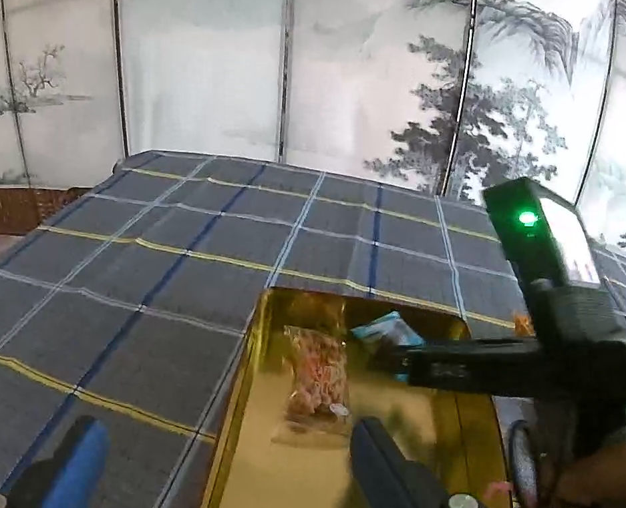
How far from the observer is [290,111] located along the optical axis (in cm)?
114.7

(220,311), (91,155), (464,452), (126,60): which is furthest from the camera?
(91,155)

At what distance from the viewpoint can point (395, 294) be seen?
1.423ft

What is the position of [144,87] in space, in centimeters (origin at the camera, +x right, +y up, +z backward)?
(-48.4, 52.6, -110.6)

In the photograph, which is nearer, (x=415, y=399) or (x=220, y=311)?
(x=415, y=399)

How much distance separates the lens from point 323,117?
44.95 inches

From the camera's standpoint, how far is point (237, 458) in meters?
0.242

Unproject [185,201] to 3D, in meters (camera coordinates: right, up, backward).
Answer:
(-0.181, 0.078, -0.567)

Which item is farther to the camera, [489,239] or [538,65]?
[538,65]

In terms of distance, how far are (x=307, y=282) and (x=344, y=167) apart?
831 millimetres

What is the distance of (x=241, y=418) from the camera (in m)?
0.263

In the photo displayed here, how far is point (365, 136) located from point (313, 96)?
0.184m

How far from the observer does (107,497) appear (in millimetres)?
196

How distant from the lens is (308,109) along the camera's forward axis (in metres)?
1.136

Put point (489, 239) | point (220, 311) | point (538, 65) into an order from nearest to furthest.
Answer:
point (220, 311)
point (489, 239)
point (538, 65)

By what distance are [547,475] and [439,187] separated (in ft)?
3.515

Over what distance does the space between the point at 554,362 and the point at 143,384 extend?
0.275 metres

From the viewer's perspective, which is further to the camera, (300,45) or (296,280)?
(300,45)

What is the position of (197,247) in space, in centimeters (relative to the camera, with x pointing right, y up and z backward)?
(-13.3, 0.9, -46.2)

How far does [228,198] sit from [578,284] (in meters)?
0.507

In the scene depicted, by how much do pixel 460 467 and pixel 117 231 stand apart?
17.91 inches

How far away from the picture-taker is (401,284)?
0.454 meters

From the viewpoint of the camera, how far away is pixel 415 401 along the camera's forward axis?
30.9 centimetres
